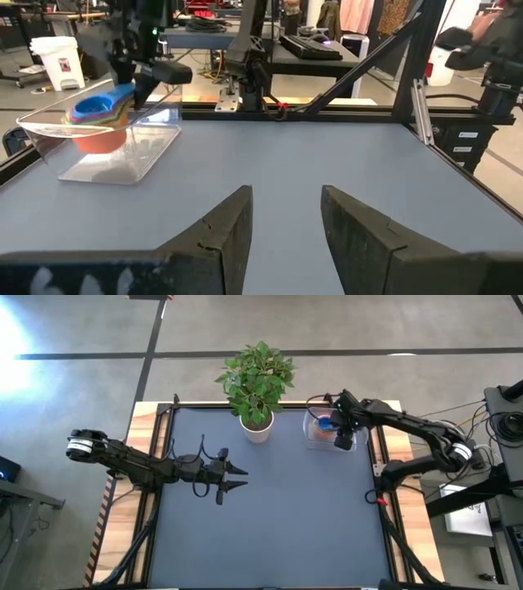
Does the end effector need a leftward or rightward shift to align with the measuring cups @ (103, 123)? Left.
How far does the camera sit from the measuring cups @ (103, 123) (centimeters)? 35.0 centimeters.
